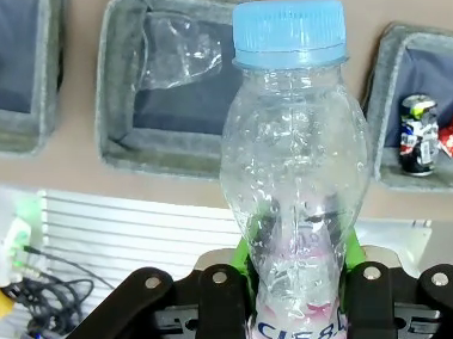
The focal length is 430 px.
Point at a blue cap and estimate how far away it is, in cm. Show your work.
Pixel: (291, 34)
Endpoints: (233, 37), (345, 30)
Span in the image = sqrt((345 - 233)^2 + (37 - 30)^2) = 112 px
True span ≈ 2.9 cm
Distance from the camera = focal length * true span / span in the image = 430 * 2.9 / 112 = 11.1 cm
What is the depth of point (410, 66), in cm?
61.6
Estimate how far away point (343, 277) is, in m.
0.116
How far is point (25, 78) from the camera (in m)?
0.521
